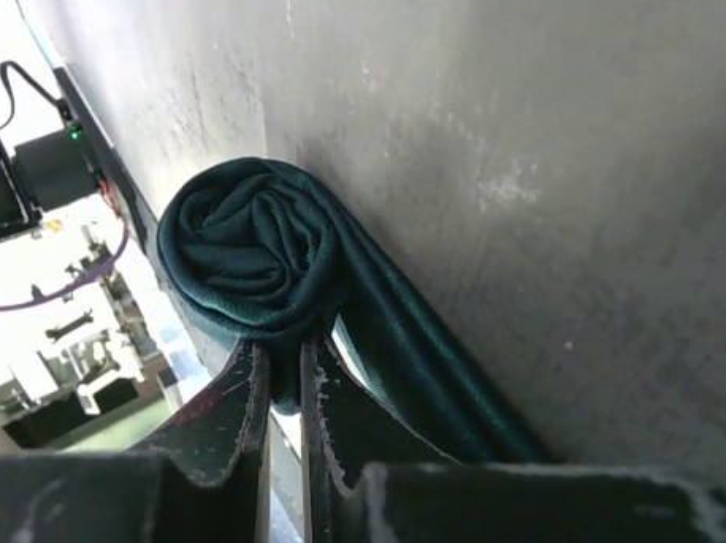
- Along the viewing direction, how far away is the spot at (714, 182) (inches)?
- approx. 2.4 in
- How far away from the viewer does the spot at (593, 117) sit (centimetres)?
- approx. 6.8 cm
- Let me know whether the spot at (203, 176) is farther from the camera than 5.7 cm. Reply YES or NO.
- YES
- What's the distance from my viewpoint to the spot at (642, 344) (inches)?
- approx. 3.1 in
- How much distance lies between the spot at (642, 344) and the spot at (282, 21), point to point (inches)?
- approx. 3.4 in
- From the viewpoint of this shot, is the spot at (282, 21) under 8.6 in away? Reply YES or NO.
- YES
